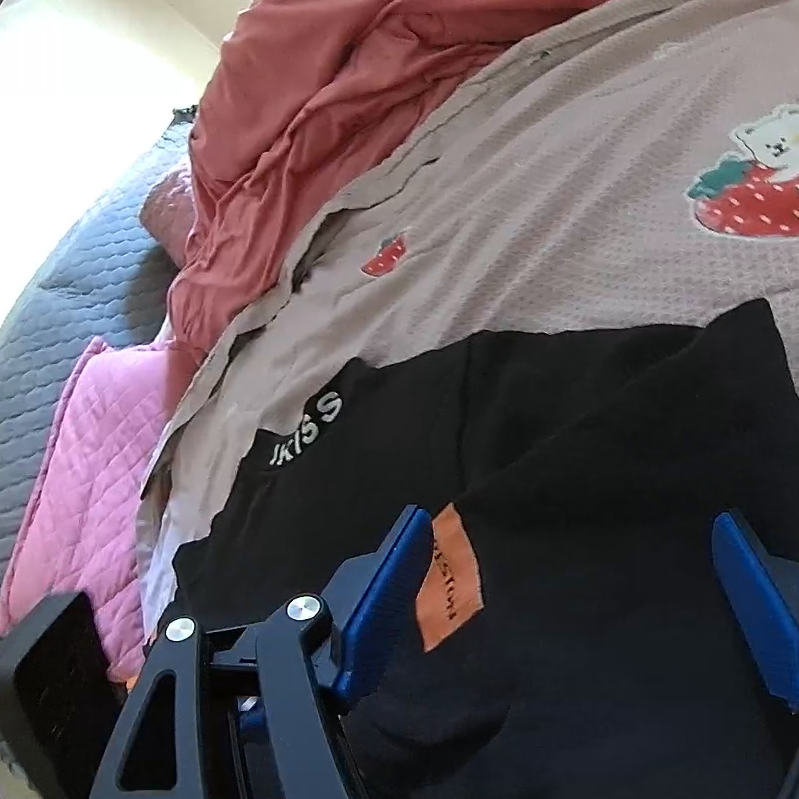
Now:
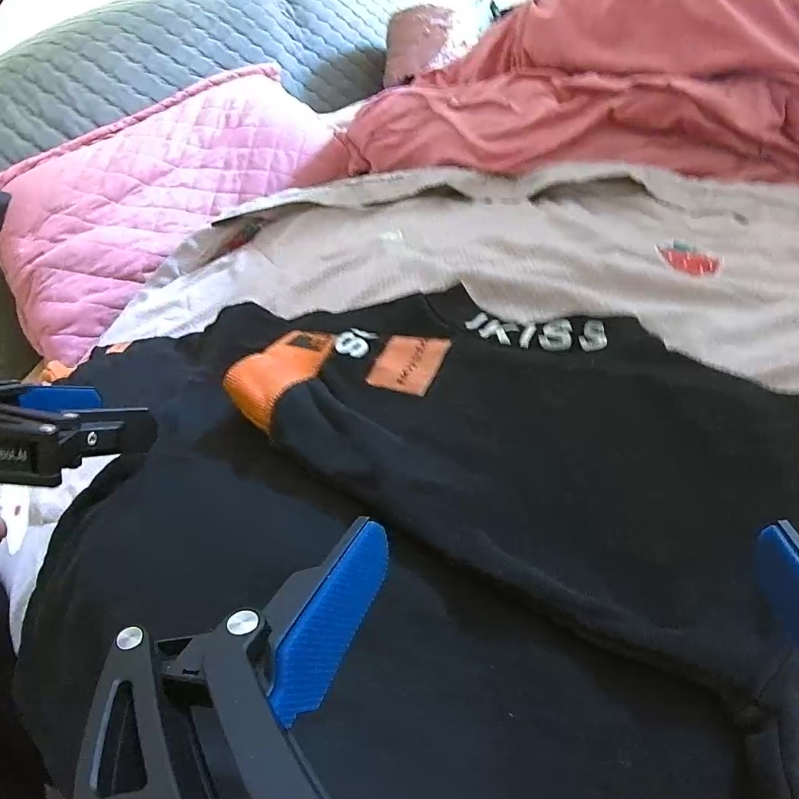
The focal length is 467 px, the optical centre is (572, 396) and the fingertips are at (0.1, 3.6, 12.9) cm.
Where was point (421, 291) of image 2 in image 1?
[244, 455]
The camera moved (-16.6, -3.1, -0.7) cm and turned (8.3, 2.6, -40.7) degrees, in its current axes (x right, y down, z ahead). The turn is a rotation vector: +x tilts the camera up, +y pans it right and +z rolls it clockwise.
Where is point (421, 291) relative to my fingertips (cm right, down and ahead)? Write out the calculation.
Same point in image 1: (244, 455)
Lens distortion: too large to triangulate
Depth ≈ 32.7 cm
Right of the camera ≈ -11.2 cm
Down from the camera ≈ -7.7 cm
Offset = (right, down, depth) − fingertips = (-11.2, -7.7, 32.7) − (0.1, 3.6, 12.9) = (-11.3, -11.3, 19.8) cm
Would closing now pinch that exact spot? no
